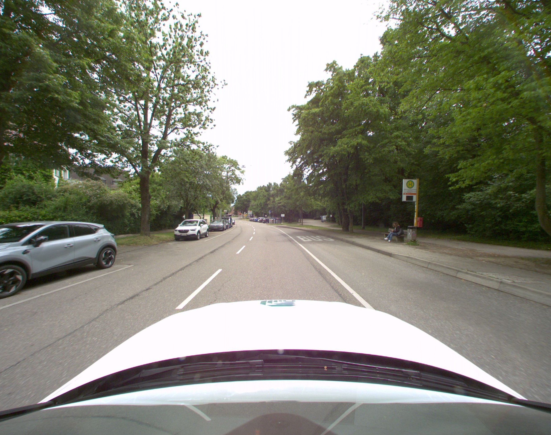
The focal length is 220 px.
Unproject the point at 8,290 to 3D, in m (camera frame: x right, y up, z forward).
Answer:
(-5.60, -1.52, 4.52)

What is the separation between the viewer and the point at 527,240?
37.6 ft

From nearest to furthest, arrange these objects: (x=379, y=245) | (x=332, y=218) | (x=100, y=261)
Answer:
(x=100, y=261) → (x=379, y=245) → (x=332, y=218)

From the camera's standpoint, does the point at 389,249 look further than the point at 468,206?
No

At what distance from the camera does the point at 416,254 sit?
25.8 ft

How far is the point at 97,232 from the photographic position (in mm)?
6999

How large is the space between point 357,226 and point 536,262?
27084 millimetres

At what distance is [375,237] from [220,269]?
12509 mm

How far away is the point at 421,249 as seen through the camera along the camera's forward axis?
941 centimetres

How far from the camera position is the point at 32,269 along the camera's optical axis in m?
4.92

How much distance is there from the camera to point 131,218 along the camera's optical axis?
1936 cm

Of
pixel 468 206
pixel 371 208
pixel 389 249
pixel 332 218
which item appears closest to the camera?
pixel 389 249

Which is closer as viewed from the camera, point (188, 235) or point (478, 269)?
point (478, 269)

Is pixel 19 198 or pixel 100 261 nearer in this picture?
pixel 100 261

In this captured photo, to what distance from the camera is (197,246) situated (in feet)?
40.9

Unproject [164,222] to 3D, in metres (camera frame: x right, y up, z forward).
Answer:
(-13.15, -0.62, 25.50)

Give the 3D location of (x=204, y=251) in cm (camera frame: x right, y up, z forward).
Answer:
(-343, -163, 1042)

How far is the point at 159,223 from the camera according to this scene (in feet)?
79.7

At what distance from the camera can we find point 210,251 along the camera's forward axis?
10597 mm

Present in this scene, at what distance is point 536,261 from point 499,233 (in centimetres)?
957

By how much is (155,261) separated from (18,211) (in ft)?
45.5

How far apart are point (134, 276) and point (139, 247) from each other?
7.30 m

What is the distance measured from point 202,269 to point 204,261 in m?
1.25
